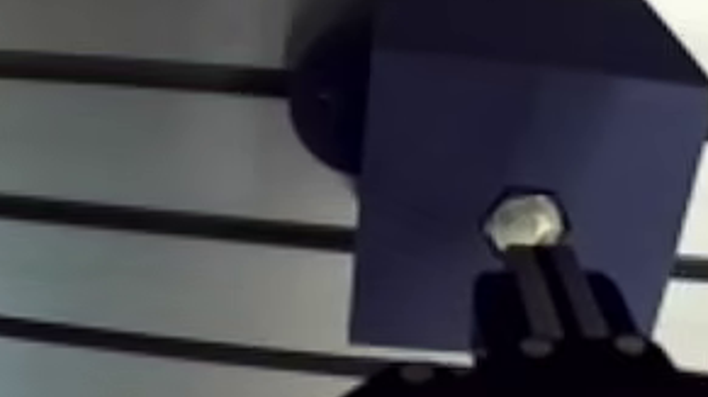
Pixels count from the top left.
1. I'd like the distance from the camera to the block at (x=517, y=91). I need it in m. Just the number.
0.191
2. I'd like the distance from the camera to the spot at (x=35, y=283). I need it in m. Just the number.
0.305
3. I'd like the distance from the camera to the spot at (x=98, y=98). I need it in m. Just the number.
0.272
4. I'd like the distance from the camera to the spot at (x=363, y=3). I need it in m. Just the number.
0.255
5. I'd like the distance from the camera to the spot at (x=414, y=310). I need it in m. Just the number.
0.217
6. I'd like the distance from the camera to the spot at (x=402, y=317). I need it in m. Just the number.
0.218
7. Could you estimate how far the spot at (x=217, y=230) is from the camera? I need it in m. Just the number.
0.295
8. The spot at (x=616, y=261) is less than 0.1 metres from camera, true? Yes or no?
No.
